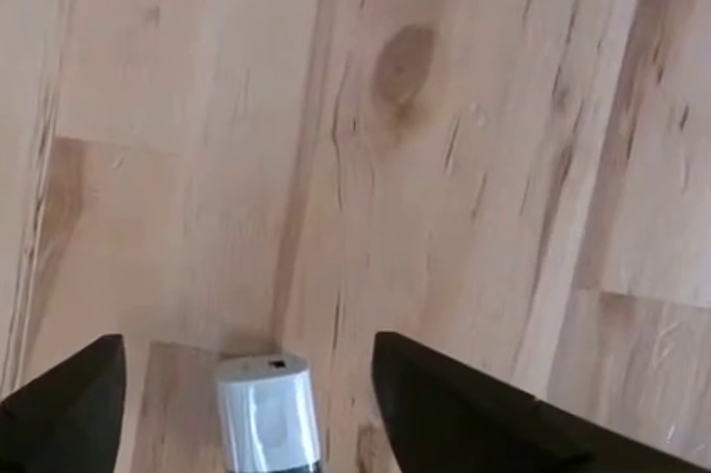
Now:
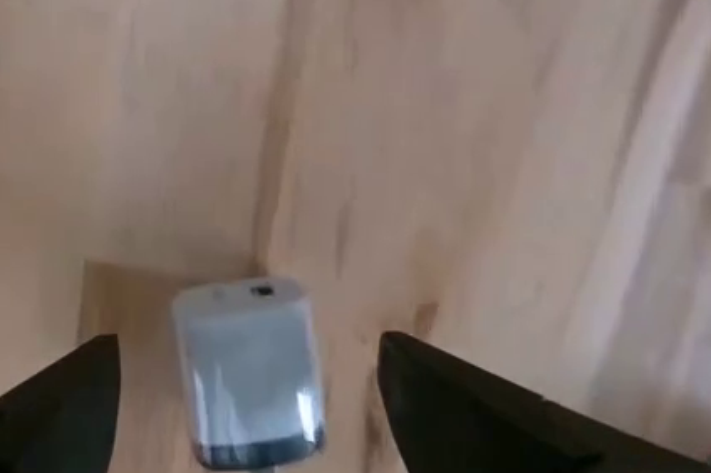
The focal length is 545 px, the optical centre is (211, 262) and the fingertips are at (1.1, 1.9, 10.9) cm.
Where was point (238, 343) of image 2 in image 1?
[259, 397]
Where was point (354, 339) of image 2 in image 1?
[346, 402]
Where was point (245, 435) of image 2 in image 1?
[265, 465]
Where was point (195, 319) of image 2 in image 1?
[228, 381]
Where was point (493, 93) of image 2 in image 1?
[440, 227]
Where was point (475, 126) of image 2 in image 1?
[429, 250]
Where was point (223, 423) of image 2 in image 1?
[249, 456]
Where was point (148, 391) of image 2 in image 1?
[194, 440]
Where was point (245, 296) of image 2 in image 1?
[265, 367]
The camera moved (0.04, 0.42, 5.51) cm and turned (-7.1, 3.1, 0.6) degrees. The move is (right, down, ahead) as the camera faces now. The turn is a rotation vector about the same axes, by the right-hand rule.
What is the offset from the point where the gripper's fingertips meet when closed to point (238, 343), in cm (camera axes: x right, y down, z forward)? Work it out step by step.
Match in image 1: (259, 397)
Lens distortion: small, but there's too little parallax to triangulate reliably
Depth ~ 10.9 cm
Right of the camera = (x - centre x) * depth / focal length = (238 - 211) * 10.9 / 545 = 0.5 cm
Down from the camera = (y - centre y) * depth / focal length = (343 - 262) * 10.9 / 545 = 1.6 cm
From the fingertips = (right, down, depth) - fingertips = (0.5, 1.6, 10.9) - (1.1, 1.9, 10.9) = (-0.6, -0.3, 0.0) cm
Would closing now pinch that exact spot? yes
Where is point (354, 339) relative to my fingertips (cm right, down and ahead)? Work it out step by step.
Match in image 1: (346, 402)
Lens distortion: small
With the camera's turn undone = (346, 402) rotated by (7.1, -3.1, -0.6) degrees = (313, 329)
Disparity in x = 313 - 354 = -41 px
Pixels from centre = 313 - 211 = 102 px
Depth = (focal length * move right - pixels from centre * move ahead) / disparity = (545 * 0.04 - 102 * 5.51) / (-41) = (21.8 - 562.02) / (-41) = -540.22 / (-41) = 13.2 cm
Right of the camera = (x - centre x) * depth / focal length = (354 - 211) * 13.2 / 545 = 3.5 cm
Down from the camera = (y - centre y) * depth / focal length = (339 - 262) * 13.2 / 545 = 1.9 cm
From the fingertips = (right, down, depth) - fingertips = (3.5, 1.9, 13.2) - (1.1, 1.9, 10.9) = (2.4, 0.0, 2.3) cm
Would closing now pinch that exact spot? no
